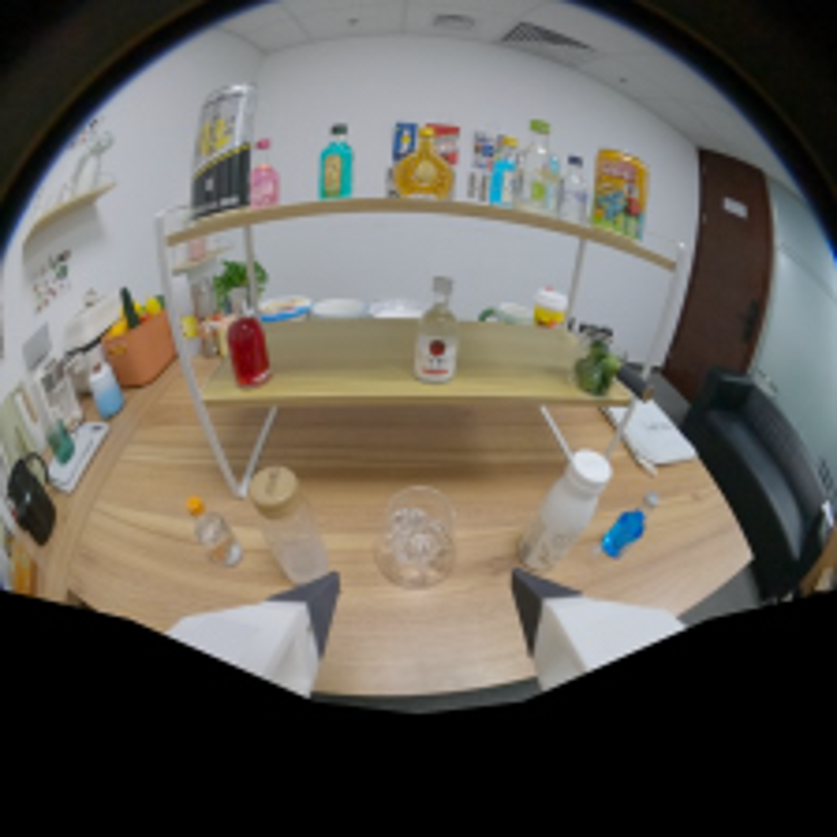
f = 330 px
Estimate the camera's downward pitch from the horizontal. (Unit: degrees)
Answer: approx. 38 deg
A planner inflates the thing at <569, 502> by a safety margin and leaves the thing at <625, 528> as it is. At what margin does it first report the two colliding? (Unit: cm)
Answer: approx. 8.4cm
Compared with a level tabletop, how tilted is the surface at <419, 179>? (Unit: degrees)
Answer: approx. 90 deg
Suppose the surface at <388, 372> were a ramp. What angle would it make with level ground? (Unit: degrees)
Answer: approx. 1 deg
